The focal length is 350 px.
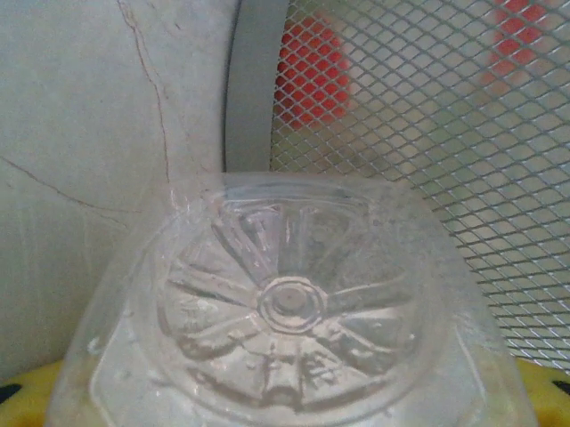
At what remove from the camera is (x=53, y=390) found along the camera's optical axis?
0.061 metres

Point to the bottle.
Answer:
(289, 307)

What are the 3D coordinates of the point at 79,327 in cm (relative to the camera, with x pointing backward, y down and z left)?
(-7.4, 2.4, 4.3)

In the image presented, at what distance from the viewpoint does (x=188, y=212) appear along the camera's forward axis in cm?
8.8

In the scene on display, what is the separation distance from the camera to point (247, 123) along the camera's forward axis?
3.91 inches

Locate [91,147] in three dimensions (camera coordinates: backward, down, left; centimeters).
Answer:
(-7.1, -1.4, 3.9)

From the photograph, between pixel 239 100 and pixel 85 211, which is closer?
pixel 85 211

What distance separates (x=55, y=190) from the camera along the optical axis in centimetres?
6.7

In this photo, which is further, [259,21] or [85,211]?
[259,21]

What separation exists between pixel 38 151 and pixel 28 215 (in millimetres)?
12

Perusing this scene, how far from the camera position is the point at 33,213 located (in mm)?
64

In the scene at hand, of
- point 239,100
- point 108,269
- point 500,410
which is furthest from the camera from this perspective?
point 239,100

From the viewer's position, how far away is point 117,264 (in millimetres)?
78

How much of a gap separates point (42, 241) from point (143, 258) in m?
0.020

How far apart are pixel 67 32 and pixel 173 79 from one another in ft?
0.084

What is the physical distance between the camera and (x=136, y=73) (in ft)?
0.251

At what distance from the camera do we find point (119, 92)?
0.074m

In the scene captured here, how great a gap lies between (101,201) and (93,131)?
0.015m
